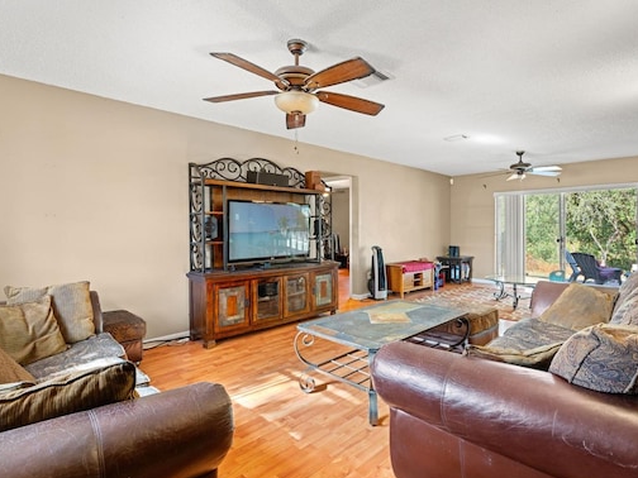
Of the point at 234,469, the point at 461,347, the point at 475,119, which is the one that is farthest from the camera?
the point at 475,119

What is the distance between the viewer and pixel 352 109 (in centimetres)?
264

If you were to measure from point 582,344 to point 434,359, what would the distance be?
0.50m

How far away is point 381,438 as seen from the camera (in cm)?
210

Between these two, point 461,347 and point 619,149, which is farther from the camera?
point 619,149

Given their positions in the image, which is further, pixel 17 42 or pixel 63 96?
pixel 63 96

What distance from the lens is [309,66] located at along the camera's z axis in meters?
2.69

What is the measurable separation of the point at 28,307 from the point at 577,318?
401 centimetres

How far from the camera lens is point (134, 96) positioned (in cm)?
348

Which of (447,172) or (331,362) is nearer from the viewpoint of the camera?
(331,362)

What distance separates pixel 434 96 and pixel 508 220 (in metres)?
5.13

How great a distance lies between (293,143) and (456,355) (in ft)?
13.5

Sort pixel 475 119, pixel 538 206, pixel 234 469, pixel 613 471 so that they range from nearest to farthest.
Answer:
pixel 613 471 < pixel 234 469 < pixel 475 119 < pixel 538 206

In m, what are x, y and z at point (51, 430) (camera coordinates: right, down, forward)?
(-0.67, 0.48, 0.97)

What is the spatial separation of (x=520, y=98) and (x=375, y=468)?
330 centimetres

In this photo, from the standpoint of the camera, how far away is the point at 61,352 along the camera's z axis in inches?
99.2

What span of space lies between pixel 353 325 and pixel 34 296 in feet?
7.68

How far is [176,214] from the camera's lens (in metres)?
4.01

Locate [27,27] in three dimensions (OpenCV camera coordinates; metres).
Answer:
(-1.80, -1.32, 2.33)

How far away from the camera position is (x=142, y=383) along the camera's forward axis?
206 cm

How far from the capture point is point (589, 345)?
104cm

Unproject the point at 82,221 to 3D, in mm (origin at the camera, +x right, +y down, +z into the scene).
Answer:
(-2165, -164, 3485)

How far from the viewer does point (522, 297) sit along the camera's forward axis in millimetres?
5784
